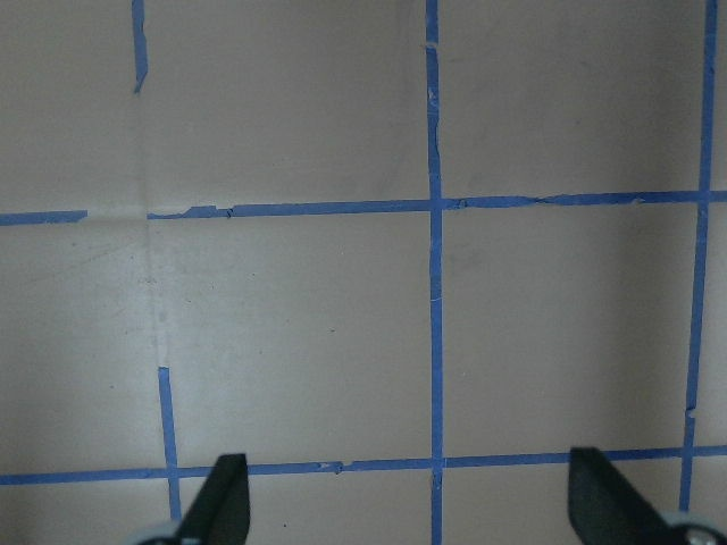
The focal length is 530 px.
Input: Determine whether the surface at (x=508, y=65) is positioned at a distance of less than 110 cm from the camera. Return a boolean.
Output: True
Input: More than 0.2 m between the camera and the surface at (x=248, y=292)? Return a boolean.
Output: True
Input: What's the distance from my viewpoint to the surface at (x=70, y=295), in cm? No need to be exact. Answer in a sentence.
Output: Measured from the camera, the surface at (x=70, y=295) is 47 cm away.
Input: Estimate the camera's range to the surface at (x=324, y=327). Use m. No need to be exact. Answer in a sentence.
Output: The surface at (x=324, y=327) appears at a camera distance of 0.48 m.
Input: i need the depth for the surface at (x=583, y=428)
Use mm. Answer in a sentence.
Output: The distance from the camera to the surface at (x=583, y=428) is 496 mm.
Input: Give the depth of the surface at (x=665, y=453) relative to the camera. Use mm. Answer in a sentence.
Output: Seen from the camera, the surface at (x=665, y=453) lies at a depth of 503 mm.
